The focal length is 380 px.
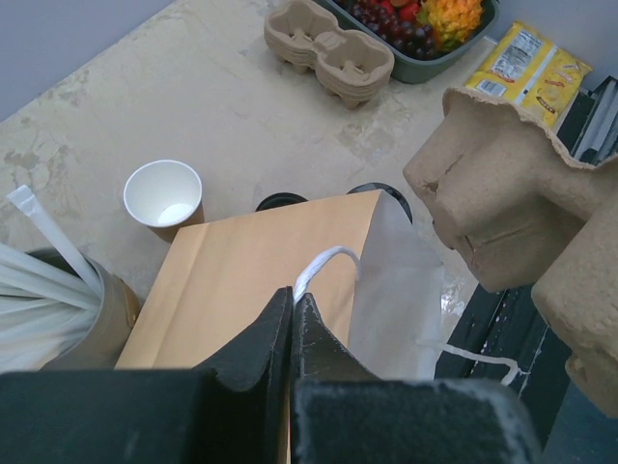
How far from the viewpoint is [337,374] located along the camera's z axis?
0.238 ft

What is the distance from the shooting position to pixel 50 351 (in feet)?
0.939

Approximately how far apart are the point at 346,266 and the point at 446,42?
1.862 feet

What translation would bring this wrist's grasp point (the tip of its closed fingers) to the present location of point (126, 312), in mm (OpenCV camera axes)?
(-176, 51, 216)

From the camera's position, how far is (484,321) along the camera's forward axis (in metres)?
0.502

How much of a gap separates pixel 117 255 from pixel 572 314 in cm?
50.8

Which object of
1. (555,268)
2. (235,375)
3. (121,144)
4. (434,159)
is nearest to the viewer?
(235,375)

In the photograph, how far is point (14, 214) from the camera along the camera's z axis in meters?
0.497

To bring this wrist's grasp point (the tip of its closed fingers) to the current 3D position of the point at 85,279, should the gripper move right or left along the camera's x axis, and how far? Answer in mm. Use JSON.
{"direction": "left", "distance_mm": 198}

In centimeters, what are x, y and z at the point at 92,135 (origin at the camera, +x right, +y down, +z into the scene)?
(-33.3, -14.8, 55.6)

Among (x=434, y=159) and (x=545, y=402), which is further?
(x=545, y=402)

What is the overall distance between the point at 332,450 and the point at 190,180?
0.456m

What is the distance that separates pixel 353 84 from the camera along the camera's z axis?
0.549 meters

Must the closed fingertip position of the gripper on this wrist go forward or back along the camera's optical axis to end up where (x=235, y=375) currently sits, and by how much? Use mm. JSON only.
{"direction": "back", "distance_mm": 78}

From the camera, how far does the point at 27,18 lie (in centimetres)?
50.9

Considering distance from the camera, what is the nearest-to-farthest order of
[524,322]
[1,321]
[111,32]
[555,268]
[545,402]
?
[555,268] < [1,321] < [545,402] < [524,322] < [111,32]

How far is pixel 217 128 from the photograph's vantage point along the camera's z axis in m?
0.583

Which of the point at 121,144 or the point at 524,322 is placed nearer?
the point at 524,322

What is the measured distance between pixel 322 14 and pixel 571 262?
2.029 ft

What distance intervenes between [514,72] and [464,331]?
18.66 inches

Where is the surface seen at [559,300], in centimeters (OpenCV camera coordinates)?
(7.0, 1.9, 10.6)

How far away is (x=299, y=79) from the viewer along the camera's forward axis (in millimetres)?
637

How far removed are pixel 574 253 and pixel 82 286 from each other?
0.387 m

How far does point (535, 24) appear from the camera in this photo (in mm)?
713

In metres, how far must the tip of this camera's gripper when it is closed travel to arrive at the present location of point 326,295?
0.081

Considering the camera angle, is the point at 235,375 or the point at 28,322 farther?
the point at 28,322

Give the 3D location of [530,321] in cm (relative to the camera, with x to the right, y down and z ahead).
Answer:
(29.1, 11.7, 50.5)
